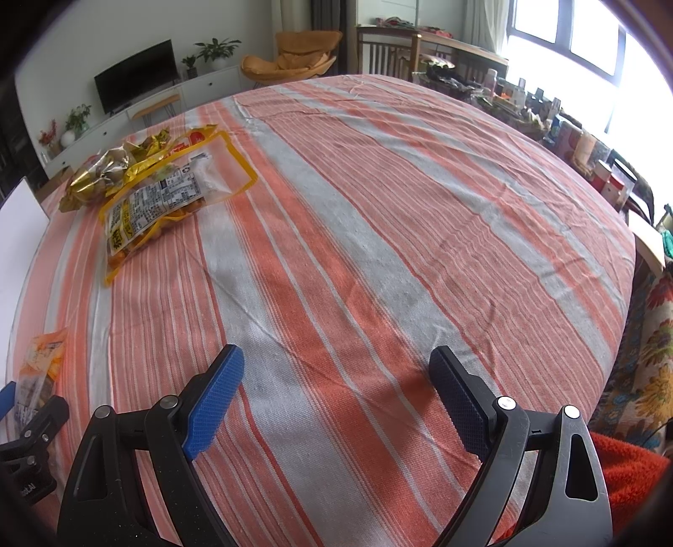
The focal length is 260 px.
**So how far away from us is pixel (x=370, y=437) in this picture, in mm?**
The depth is 98 millimeters.

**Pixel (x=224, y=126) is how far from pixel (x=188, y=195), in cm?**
Close to 21.8 centimeters.

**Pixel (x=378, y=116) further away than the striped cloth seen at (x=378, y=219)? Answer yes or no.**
yes

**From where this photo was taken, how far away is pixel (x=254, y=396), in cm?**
It's about 11.0 centimeters away.

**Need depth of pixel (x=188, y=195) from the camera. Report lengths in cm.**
About 17.5 centimeters.

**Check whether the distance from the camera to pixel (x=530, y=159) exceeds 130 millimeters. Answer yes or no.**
yes

